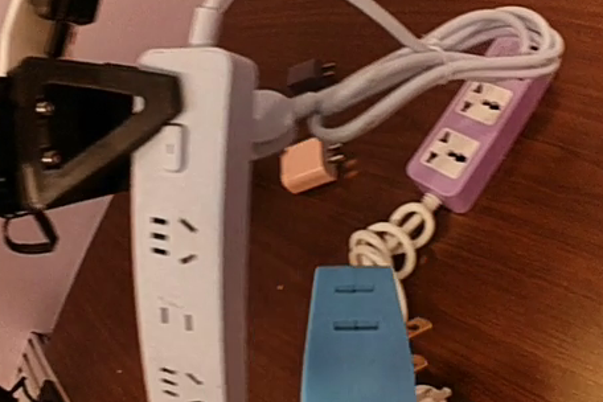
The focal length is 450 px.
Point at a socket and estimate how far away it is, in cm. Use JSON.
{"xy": [485, 117], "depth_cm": 31.9}
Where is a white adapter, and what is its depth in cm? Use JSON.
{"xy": [191, 172], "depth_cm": 16.1}
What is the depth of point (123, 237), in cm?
54.5
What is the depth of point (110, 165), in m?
0.160
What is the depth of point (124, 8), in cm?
58.3
